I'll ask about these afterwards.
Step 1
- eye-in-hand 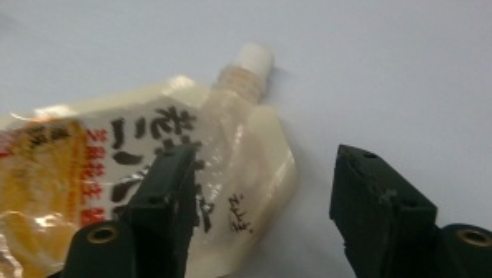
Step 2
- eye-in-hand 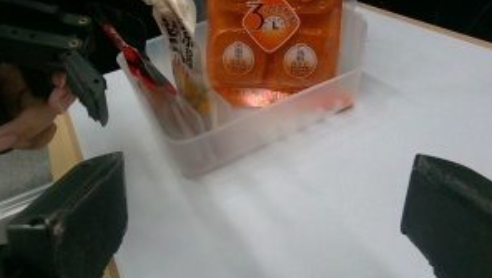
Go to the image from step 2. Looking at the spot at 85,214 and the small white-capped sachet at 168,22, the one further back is the small white-capped sachet at 168,22.
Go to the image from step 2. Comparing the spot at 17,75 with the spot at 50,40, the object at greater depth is the spot at 17,75.
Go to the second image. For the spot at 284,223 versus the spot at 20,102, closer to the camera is the spot at 20,102.
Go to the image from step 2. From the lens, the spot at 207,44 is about 42.6cm away.
